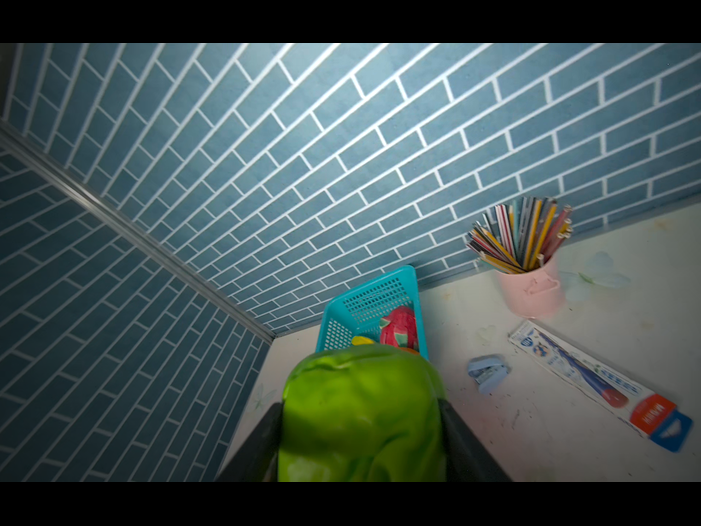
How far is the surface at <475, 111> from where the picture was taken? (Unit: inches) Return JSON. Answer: {"result_in": 16.4}
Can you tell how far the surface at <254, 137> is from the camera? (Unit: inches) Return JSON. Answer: {"result_in": 19.6}
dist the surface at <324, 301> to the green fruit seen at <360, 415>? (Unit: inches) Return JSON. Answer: {"result_in": 29.4}
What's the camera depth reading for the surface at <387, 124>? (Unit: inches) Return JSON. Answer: {"result_in": 17.6}
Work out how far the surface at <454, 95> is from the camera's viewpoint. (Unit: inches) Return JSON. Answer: {"result_in": 16.0}
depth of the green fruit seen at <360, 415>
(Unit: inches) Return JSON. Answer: {"result_in": 2.9}
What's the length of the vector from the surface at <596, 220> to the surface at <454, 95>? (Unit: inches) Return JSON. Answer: {"result_in": 15.2}
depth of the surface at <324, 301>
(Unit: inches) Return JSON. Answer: {"result_in": 32.0}
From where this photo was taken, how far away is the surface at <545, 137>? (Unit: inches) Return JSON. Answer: {"result_in": 16.8}
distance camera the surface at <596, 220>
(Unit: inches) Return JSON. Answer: {"result_in": 19.9}
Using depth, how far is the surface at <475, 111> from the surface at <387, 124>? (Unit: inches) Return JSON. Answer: {"result_in": 5.8}
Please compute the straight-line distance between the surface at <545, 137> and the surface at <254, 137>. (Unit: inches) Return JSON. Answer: {"result_in": 21.2}
